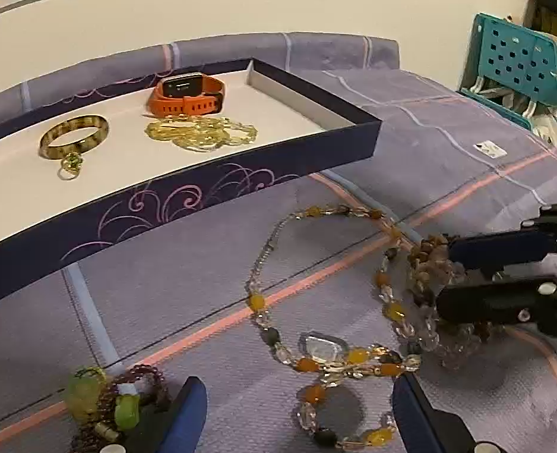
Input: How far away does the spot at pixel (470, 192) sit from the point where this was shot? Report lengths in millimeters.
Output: 253
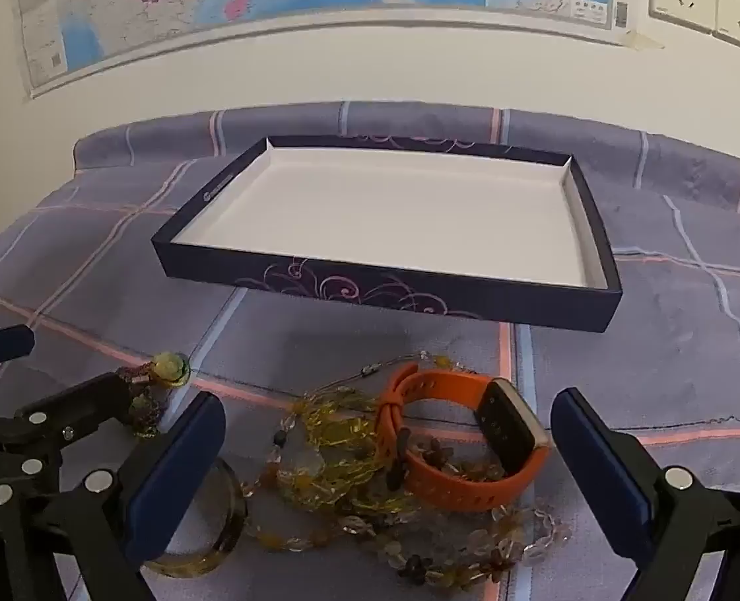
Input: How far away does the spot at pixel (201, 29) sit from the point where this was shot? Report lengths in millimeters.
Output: 388
